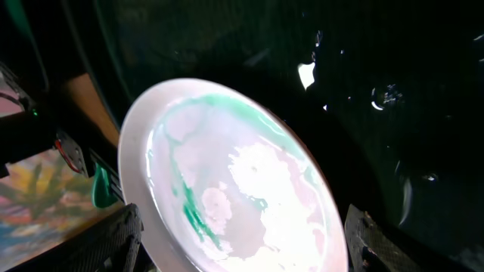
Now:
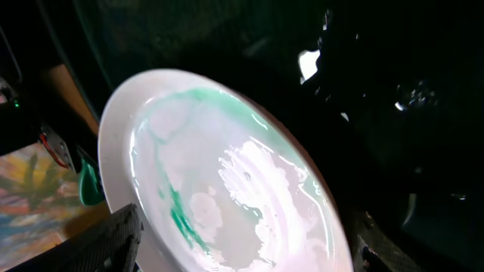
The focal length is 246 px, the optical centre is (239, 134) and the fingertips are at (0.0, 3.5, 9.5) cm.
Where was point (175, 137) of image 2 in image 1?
[190, 138]
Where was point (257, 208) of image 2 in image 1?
[263, 199]
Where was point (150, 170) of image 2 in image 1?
[165, 170]
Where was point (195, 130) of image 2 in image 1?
[208, 131]
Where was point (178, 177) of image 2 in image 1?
[192, 175]
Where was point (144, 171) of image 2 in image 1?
[159, 171]
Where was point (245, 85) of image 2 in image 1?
[252, 92]
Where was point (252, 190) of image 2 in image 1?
[258, 183]
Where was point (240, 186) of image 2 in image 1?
[247, 179]
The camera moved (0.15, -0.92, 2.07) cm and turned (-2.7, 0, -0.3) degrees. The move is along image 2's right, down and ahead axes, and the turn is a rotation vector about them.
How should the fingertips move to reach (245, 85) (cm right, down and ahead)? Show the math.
Match in image 1: (252, 92)
Lens distortion: small
Without the rotation = (252, 92) rotated by (2.7, 0, 0.3) degrees = (252, 80)
Shift in x = 252 - 245 = 7 px, too small to triangulate
Estimated depth ≈ 12.0 cm
Right of the camera = (x - centre x) * depth / focal length = (245 - 239) * 12.0 / 246 = 0.3 cm
Down from the camera = (y - centre y) * depth / focal length = (85 - 134) * 12.0 / 246 = -2.4 cm
Offset = (right, down, depth) - fingertips = (0.3, -2.4, 12.0) - (0.0, 3.5, 9.5) = (0.3, -5.9, 2.5) cm
Between the fingers? no
